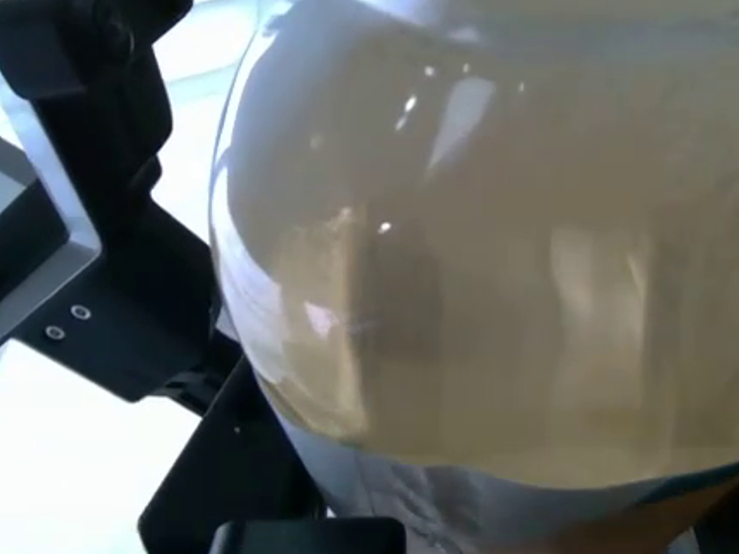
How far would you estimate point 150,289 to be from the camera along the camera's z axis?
0.271 m

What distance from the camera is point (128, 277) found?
10.37 inches

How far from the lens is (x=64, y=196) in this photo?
0.760 feet

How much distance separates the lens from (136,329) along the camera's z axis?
0.899 feet

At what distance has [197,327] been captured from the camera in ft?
0.941

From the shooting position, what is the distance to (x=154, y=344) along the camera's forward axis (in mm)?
281

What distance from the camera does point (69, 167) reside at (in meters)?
0.224

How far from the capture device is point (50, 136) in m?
0.214

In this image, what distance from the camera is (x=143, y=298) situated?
268 mm
